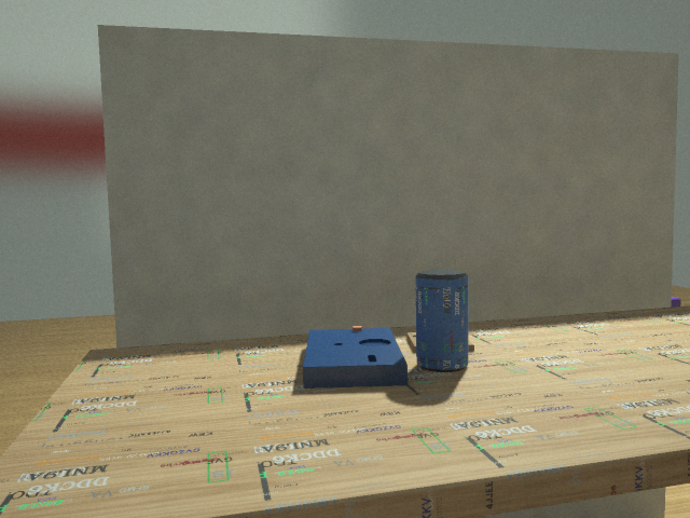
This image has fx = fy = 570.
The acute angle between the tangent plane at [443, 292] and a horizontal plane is 90°.
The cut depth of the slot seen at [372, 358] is 7 mm.
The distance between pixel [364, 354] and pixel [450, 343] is 106 mm.
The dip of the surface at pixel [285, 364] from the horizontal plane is 0°.
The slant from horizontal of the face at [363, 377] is 90°.
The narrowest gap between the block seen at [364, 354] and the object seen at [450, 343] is 22 mm.
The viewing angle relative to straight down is 85°.
